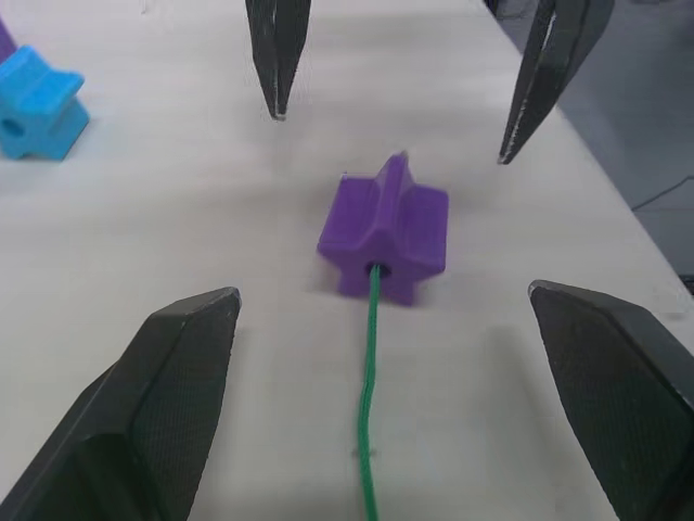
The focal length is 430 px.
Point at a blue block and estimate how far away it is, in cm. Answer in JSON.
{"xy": [45, 118], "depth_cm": 15.1}
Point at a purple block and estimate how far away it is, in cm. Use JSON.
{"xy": [386, 221], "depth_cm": 10.5}
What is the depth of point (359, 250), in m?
0.109
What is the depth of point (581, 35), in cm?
10.7
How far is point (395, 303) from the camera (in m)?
0.123
